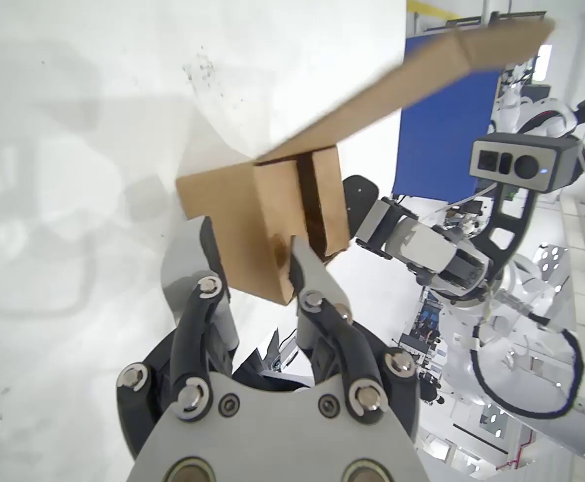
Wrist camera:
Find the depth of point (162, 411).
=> The depth is 63 mm.
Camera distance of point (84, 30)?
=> Point (84, 30) sits about 99 mm away.
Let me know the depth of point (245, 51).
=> Close to 171 mm.
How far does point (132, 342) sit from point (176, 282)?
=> Roughly 119 mm.
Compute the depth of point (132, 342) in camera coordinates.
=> About 161 mm from the camera.
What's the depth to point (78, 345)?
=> Its depth is about 133 mm.
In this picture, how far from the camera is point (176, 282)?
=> I'd say 86 mm.
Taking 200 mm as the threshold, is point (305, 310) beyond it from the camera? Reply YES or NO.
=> NO
